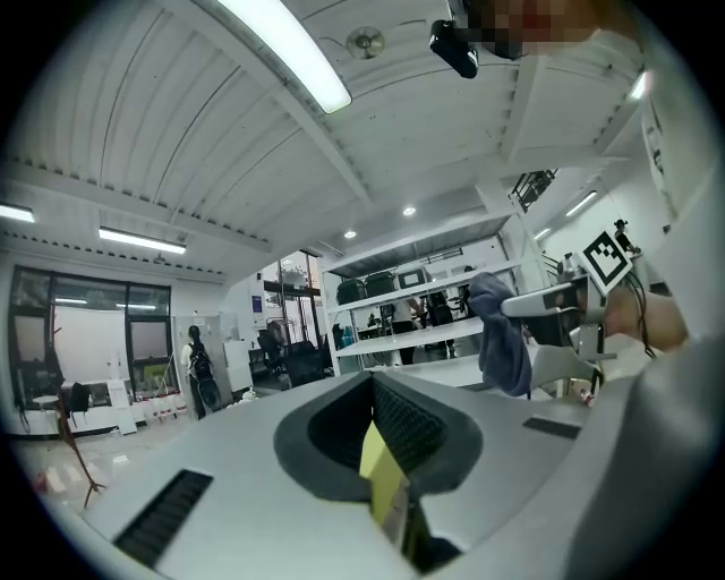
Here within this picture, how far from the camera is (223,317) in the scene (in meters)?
3.122

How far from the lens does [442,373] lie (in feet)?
4.836

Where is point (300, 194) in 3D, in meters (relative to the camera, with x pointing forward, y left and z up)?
(1.919, 0.824, 1.204)

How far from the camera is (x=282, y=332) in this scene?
481.6cm

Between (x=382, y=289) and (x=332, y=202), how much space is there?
1.487m

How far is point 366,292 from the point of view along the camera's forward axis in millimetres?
1733

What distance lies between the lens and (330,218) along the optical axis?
242.2cm

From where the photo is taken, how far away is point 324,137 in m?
1.108

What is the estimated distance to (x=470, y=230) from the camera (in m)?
1.432

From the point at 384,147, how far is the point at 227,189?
1.798 m

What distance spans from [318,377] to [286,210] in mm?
2322

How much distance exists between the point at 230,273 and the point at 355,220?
3.303 m

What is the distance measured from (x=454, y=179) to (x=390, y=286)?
1680 millimetres

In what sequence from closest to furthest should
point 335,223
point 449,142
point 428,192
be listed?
point 449,142 < point 428,192 < point 335,223

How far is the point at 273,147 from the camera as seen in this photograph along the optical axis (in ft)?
3.963

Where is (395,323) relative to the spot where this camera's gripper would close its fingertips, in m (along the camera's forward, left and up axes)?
(2.295, -0.416, -0.429)

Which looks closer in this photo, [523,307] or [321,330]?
[523,307]

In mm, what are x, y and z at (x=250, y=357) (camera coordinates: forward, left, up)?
(3487, 2749, -1617)

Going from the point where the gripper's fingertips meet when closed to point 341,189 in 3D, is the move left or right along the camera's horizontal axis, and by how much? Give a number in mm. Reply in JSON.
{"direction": "left", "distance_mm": 327}

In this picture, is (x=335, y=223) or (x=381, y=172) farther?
(x=335, y=223)

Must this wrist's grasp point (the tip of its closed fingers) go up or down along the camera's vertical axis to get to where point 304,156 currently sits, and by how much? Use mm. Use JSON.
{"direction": "up", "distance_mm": 1389}

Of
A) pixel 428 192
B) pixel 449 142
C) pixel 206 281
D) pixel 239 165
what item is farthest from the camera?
pixel 206 281

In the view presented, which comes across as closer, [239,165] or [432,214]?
[239,165]

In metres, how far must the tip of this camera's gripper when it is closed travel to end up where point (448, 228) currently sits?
1.518

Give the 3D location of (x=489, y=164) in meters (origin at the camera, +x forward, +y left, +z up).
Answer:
(1.673, -1.634, 1.656)

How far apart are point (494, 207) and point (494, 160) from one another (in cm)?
76.1

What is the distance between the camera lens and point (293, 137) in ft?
3.857
